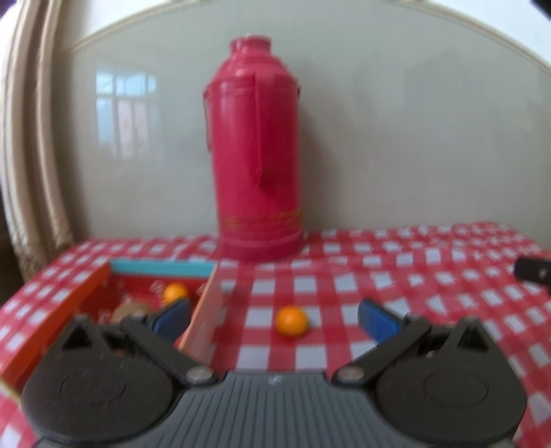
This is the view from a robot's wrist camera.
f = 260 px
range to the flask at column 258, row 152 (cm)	33.2
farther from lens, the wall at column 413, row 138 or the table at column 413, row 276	wall
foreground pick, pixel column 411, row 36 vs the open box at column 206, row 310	open box at column 206, row 310
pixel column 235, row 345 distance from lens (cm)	24.8
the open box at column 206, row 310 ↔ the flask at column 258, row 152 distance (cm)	21.3
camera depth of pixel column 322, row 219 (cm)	53.2
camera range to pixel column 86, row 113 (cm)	45.5
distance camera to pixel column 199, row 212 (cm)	54.0
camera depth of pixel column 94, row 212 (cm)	54.9
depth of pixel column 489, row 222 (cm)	51.0
